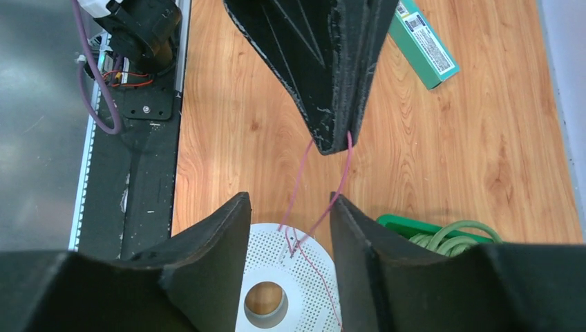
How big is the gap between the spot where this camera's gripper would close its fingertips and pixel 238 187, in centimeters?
31.5

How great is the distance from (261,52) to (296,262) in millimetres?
313

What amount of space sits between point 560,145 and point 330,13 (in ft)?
2.266

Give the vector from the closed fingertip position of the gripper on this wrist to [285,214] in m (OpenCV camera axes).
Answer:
(-0.001, 0.058, 0.306)

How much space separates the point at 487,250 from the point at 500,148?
626mm

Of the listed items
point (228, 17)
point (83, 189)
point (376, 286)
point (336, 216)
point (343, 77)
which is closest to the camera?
point (376, 286)

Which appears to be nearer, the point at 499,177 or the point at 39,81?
the point at 39,81

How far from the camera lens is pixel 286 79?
0.402ft

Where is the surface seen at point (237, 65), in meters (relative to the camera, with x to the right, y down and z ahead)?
(-0.088, -0.166, 0.496)

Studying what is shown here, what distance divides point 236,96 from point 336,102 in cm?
40.1

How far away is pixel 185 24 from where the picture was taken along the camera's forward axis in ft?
1.631

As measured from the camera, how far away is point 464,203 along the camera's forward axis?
507mm

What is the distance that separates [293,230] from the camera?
389mm

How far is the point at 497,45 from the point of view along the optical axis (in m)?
0.591

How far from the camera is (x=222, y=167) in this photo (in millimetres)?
458

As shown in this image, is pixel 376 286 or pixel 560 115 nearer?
pixel 376 286

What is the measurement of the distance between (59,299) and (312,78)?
3.92 inches

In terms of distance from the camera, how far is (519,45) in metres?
0.600

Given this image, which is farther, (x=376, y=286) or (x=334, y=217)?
(x=334, y=217)

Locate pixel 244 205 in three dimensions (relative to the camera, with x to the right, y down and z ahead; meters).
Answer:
(-0.020, 0.018, 0.132)

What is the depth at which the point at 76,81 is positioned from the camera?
0.447 metres

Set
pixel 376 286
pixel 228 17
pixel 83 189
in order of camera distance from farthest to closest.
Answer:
pixel 228 17
pixel 83 189
pixel 376 286

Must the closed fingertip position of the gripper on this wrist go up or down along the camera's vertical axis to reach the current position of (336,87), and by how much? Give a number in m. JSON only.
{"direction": "up", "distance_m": 0.045}

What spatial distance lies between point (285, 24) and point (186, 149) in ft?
1.242

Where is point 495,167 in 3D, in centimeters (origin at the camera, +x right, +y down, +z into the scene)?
(37.2, 0.6, 53.1)

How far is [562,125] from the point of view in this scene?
0.575 m

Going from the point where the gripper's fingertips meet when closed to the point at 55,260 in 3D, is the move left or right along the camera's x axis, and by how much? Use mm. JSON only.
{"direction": "left", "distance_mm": 21}
